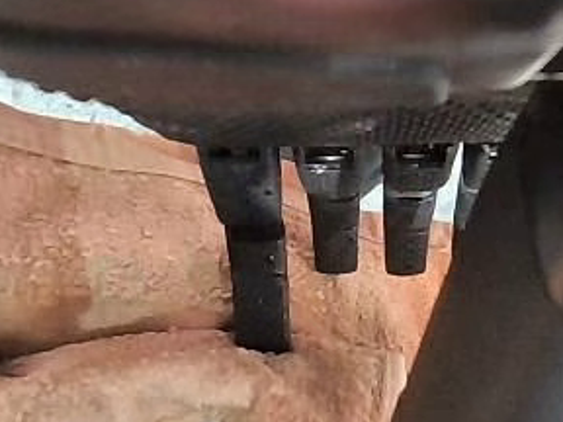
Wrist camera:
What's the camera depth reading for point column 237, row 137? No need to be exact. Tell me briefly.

Roughly 9 centimeters from the viewpoint.

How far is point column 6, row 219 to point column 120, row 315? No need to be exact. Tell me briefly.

roughly 4 centimeters

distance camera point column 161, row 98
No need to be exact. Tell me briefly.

7 centimeters from the camera.

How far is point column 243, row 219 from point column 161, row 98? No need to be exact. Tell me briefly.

6 centimeters

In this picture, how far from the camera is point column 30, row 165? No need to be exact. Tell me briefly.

17 centimeters from the camera.

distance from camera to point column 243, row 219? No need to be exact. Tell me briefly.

Somewhere near 13 centimeters.

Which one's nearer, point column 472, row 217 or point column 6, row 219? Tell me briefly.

I'd say point column 472, row 217.

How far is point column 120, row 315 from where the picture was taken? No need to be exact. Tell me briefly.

I'd estimate 16 centimeters.

